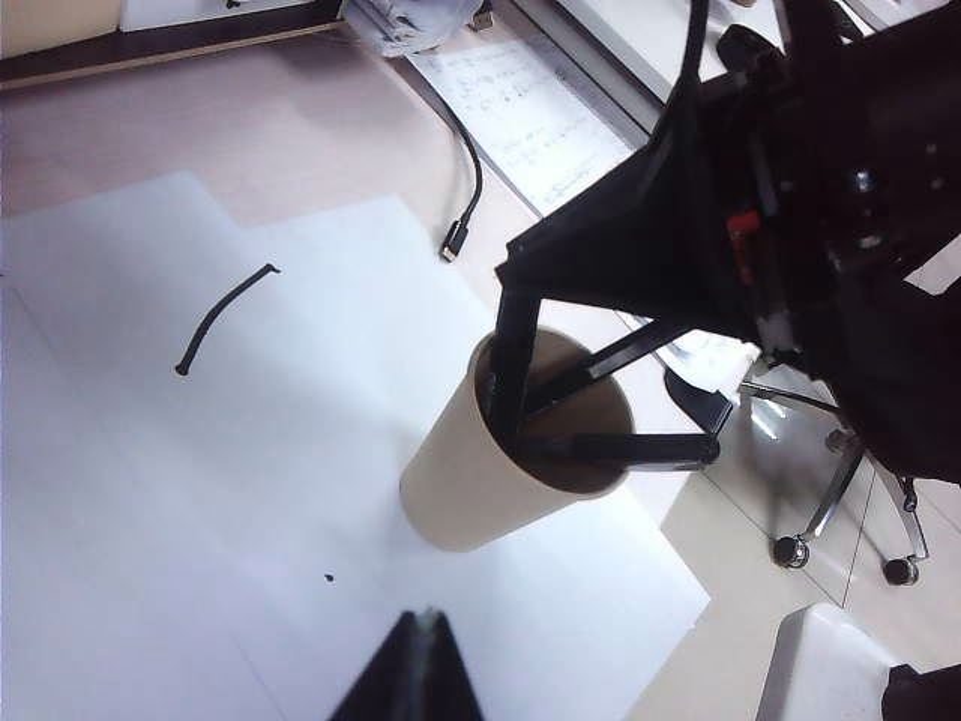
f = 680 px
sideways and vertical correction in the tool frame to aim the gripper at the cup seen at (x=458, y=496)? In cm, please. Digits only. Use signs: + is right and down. -0.6, 9.6
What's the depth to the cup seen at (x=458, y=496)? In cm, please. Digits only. 26.6
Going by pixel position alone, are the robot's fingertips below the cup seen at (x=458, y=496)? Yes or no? yes
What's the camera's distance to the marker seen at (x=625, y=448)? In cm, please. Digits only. 24.9
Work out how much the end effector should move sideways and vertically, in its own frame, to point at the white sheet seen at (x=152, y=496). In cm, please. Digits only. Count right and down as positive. -12.2, 9.3
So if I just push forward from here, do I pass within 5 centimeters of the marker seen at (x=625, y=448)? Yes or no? no
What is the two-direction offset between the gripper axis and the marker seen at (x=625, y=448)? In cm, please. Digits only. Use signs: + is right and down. 5.6, 6.9
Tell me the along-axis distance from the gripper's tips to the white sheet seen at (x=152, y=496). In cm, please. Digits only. 13.8
